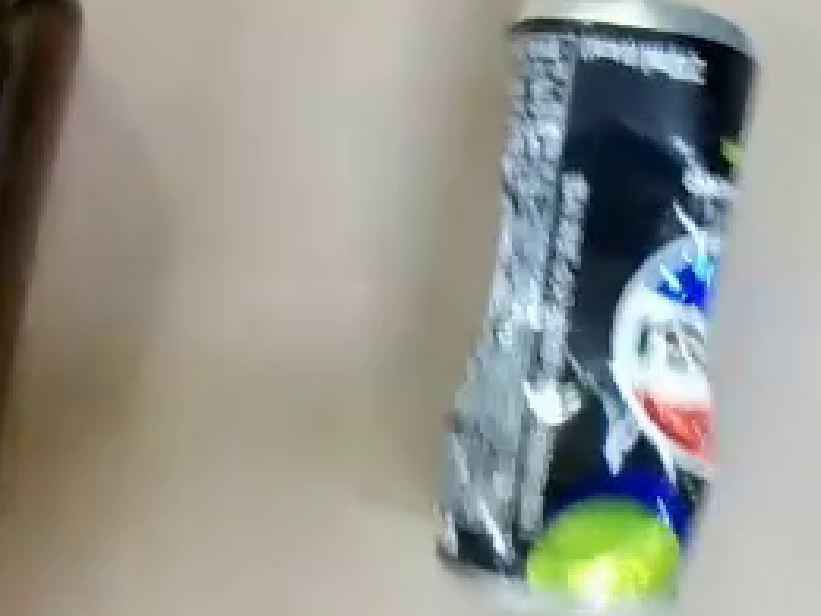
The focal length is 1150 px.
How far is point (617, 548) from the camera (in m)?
0.216
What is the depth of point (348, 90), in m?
0.241
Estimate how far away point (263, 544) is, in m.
0.254
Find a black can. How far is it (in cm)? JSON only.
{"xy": [579, 462], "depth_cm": 21.5}
